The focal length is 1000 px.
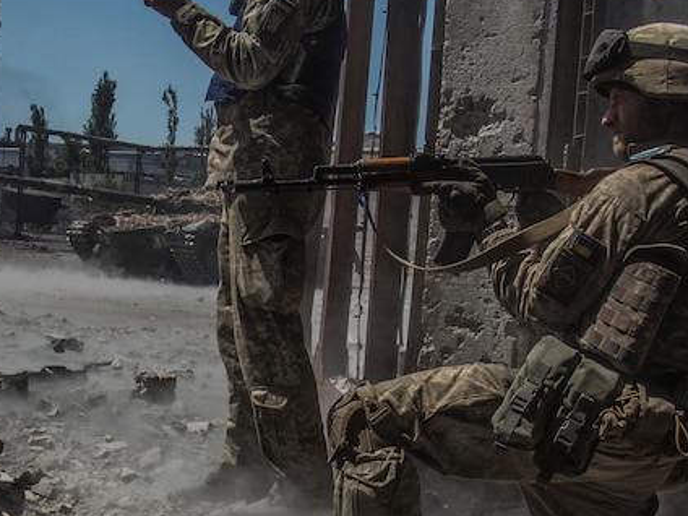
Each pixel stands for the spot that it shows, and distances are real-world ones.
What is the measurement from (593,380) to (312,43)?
1869 millimetres

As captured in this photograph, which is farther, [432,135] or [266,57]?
[432,135]

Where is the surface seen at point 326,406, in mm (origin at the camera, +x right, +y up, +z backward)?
(-92, -783, -5261)

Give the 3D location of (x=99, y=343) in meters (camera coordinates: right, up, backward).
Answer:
(-1.86, -0.65, -7.46)

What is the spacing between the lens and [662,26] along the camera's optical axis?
2.81m

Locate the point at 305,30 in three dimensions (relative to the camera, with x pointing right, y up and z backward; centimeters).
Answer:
(-15, 84, -374)

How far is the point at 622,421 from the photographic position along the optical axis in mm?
2433

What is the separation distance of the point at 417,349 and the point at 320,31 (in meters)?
1.54

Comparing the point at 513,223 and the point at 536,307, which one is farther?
the point at 513,223

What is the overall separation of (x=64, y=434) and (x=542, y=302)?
106 inches

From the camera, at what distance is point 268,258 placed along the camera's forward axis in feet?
11.9

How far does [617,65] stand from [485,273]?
67.1 inches

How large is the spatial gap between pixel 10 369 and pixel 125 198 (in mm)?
11492

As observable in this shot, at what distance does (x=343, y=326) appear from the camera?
6273 mm

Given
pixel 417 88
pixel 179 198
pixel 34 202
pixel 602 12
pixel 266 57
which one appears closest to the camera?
pixel 266 57

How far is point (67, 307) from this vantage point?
9.85m

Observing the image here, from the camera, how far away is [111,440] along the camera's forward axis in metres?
4.50

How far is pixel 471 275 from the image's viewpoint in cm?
441

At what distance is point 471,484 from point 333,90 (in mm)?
1726

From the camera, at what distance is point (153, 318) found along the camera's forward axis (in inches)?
381

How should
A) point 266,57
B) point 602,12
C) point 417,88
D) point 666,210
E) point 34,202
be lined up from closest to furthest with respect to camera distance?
point 666,210 < point 266,57 < point 602,12 < point 417,88 < point 34,202

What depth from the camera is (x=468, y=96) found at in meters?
4.53

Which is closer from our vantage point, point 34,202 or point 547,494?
point 547,494
